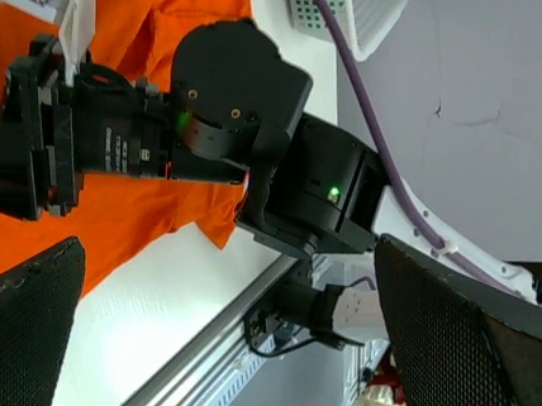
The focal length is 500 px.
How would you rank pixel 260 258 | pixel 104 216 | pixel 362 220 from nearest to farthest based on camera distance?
pixel 362 220
pixel 104 216
pixel 260 258

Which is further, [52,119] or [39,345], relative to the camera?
[52,119]

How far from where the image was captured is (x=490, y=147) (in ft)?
2.770

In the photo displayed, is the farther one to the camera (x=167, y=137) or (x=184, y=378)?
(x=184, y=378)

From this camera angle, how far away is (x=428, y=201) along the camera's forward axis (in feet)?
3.078

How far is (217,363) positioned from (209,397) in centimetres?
4.7

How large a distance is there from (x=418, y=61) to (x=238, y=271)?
472 mm

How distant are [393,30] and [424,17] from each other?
5.5 cm

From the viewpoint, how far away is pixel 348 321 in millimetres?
700

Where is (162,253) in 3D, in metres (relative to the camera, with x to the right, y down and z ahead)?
(-0.119, 0.056, 0.538)

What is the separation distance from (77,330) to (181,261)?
15.0 cm

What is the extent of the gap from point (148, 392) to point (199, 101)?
434 mm

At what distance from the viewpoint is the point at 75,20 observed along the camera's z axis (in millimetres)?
252

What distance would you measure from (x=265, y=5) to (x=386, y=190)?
0.393m

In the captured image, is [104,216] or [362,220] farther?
[104,216]

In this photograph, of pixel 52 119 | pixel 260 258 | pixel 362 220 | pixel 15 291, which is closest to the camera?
pixel 15 291

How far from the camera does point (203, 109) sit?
0.765 ft

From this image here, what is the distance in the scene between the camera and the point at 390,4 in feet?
2.544

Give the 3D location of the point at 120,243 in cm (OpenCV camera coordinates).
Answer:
(-14.7, 4.0, 47.4)

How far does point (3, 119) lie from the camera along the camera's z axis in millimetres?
269

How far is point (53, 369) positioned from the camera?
0.122m

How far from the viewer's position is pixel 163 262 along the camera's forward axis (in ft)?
1.783

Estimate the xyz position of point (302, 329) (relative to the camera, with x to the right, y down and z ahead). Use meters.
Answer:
(0.052, 0.220, 0.874)
